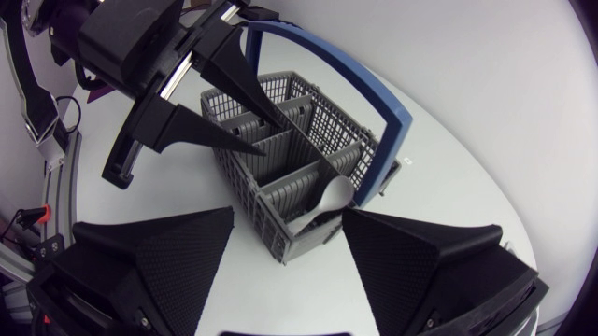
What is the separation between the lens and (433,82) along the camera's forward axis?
503 millimetres

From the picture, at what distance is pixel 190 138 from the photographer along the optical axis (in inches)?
4.56

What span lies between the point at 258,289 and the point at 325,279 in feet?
0.28

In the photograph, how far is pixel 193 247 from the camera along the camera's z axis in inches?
2.67

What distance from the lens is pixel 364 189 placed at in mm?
156

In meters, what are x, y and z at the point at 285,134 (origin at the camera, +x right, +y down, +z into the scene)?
(-0.006, -0.026, 0.242)

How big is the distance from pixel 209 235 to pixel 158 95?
0.271 feet

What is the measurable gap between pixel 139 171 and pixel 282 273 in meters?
0.28

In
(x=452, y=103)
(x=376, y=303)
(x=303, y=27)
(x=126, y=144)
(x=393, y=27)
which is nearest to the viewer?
(x=376, y=303)

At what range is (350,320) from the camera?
198 millimetres

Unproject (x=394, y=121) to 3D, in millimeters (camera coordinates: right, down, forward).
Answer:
(61, -21, 114)

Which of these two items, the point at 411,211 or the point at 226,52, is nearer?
the point at 226,52

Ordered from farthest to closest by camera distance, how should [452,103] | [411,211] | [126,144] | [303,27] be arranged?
[303,27]
[452,103]
[411,211]
[126,144]

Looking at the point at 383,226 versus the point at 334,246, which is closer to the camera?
the point at 383,226

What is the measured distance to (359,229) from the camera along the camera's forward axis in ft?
0.28

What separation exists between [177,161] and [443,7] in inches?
29.11

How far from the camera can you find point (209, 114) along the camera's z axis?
0.25 m

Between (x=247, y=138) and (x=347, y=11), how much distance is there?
0.69m

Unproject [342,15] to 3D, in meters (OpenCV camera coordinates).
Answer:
(0.196, -0.536, 0.656)

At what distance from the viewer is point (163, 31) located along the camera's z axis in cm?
8.5

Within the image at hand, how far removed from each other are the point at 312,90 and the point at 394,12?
0.51 meters

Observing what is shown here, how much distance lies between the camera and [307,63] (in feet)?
2.00

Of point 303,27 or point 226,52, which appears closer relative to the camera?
point 226,52
